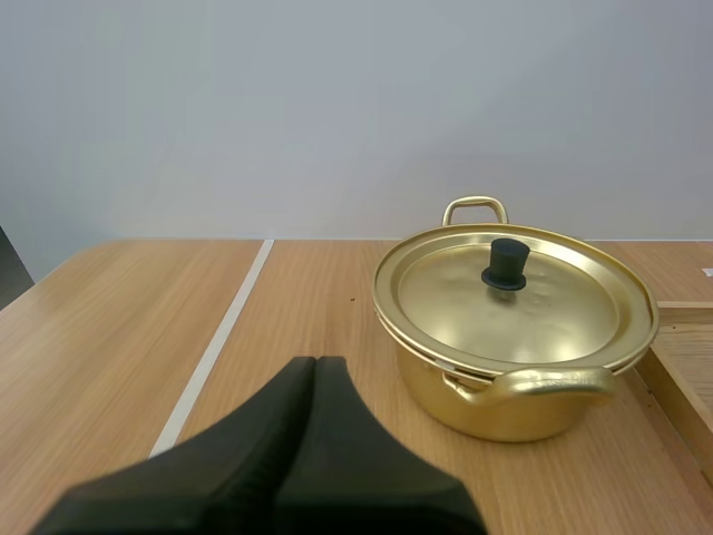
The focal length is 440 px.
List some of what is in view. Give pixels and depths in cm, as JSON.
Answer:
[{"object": "pot", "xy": [515, 334], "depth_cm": 23.5}]

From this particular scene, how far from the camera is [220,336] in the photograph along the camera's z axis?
0.356 meters

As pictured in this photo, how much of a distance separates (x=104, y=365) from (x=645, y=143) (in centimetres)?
51.6

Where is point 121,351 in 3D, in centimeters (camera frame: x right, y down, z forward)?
(-19.3, 6.8, 34.2)

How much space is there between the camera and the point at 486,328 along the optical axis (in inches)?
9.46

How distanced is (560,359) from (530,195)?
0.273 m

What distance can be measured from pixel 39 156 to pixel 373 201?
1.210ft

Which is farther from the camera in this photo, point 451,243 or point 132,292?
point 132,292

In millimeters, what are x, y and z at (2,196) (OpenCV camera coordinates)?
(-421, -81, 499)

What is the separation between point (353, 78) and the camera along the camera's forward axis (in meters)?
0.403

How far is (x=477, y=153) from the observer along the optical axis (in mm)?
433

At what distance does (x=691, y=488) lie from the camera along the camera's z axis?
0.761 feet

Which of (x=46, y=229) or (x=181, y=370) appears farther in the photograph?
(x=46, y=229)

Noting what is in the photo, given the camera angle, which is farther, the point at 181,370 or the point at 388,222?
the point at 388,222

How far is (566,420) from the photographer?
0.243 meters

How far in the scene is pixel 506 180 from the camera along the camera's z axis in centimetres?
44.6

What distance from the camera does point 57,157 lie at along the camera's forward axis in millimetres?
468

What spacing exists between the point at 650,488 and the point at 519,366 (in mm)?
112
